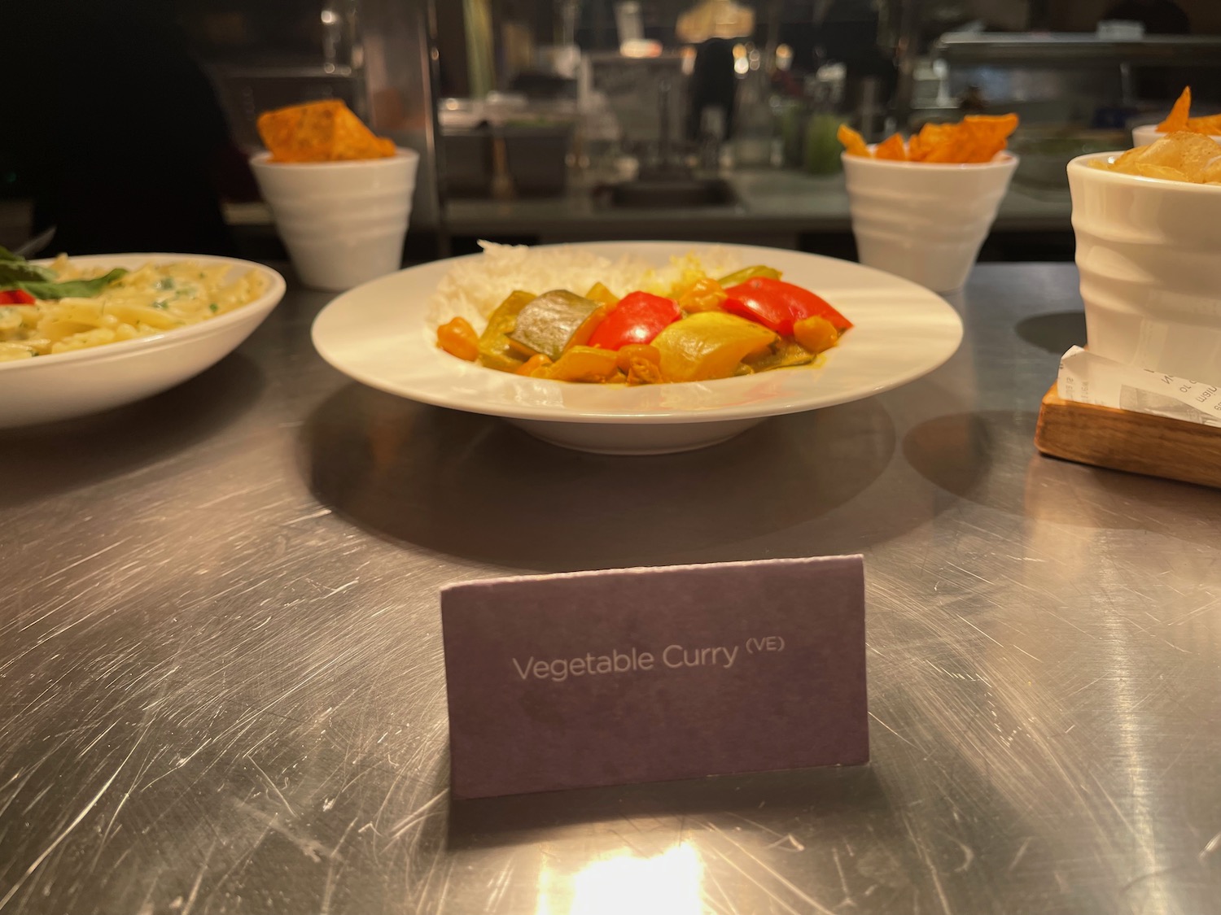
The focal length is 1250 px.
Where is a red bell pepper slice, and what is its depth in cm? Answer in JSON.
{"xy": [779, 305], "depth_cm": 47.2}
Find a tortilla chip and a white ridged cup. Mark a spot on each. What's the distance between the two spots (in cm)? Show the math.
Tortilla chip: pixel (319, 134), depth ~ 68.7 cm
White ridged cup: pixel (925, 215), depth ~ 66.3 cm
Difference across the image ~ 33.2 cm
Depth difference = 68.7 - 66.3 = 2.4 cm
Distance = sqrt(difference across the image**2 + depth difference**2) = sqrt(33.2**2 + 2.4**2) = 33.3 cm
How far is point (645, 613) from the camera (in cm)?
32.0
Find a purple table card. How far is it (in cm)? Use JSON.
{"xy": [654, 673], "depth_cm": 32.1}
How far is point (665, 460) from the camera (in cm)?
47.3
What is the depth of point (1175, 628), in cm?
37.6
